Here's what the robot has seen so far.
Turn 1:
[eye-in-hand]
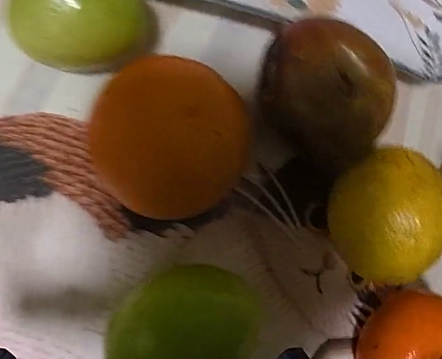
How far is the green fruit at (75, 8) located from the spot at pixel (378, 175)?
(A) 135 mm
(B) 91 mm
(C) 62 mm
(A)
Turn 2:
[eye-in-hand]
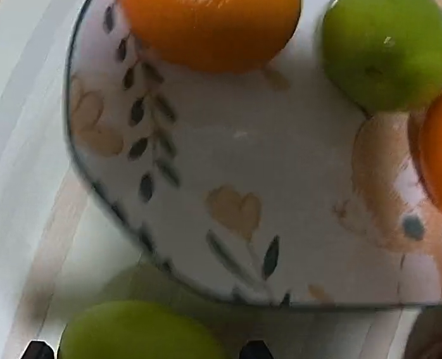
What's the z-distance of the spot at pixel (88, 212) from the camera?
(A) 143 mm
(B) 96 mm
(A)
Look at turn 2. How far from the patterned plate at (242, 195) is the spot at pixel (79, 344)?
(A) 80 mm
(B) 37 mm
(A)
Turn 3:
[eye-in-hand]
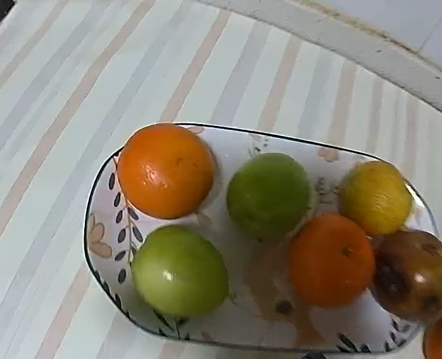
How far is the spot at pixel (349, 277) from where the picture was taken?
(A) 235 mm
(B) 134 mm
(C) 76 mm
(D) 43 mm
(A)
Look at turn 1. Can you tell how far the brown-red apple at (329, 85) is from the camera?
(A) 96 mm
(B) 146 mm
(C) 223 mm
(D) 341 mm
(B)
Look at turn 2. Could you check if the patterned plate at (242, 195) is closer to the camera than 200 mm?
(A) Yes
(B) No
(A)
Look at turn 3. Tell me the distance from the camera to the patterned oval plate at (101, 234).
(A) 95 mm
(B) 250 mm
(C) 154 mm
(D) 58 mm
(B)
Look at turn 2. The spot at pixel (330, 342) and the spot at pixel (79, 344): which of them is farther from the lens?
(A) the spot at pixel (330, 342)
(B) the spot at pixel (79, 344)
(A)
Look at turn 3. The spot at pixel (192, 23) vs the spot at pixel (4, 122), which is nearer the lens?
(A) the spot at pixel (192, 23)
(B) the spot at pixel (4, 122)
(B)
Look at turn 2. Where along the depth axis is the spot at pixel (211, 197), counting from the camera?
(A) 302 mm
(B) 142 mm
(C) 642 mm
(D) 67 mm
(B)
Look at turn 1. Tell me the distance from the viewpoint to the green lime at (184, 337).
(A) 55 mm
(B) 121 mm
(B)
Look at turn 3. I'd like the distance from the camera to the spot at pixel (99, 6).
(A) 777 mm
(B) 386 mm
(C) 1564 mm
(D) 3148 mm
(B)
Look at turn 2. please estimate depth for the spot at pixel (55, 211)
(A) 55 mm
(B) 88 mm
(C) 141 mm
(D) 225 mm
(C)
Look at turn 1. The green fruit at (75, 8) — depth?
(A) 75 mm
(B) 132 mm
(B)
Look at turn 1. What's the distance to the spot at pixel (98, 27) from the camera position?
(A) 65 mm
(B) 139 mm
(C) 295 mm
(B)
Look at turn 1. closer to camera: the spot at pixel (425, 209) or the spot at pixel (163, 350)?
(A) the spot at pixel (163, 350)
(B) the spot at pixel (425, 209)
(A)
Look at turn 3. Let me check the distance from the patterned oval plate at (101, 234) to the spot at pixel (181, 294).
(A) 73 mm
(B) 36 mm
(A)
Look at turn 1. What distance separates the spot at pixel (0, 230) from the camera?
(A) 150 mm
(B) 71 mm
(A)
